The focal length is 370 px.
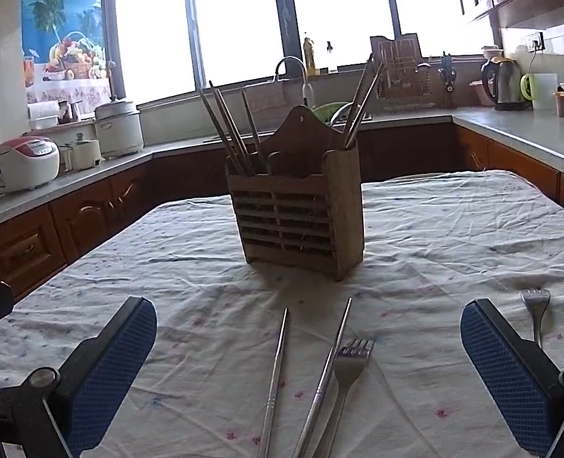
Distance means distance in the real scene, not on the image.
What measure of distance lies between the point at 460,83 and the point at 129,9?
7.680 feet

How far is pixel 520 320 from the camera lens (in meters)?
0.252

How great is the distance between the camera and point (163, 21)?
2.203 meters

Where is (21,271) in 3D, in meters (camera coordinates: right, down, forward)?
(-0.848, 0.159, 0.972)

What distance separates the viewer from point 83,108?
6.838 ft

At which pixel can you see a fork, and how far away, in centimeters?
(332, 416), 21.5 centimeters

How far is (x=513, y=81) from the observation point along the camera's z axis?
1267 millimetres

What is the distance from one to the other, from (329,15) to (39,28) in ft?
5.963

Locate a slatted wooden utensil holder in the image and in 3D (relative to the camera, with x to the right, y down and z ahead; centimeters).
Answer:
(299, 211), at (1.9, -1.9, 39.4)

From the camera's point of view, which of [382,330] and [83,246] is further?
[83,246]

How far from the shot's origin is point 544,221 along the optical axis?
399 millimetres

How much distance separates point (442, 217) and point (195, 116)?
2.023 m

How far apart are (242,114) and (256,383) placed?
203.2 cm

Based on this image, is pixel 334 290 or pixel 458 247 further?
pixel 458 247

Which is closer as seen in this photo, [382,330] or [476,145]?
[382,330]

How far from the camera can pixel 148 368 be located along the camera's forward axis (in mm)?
289

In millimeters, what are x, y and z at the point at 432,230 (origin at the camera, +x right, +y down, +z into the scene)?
(200, 5, 461)

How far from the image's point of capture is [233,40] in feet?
7.134

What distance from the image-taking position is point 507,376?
0.253ft
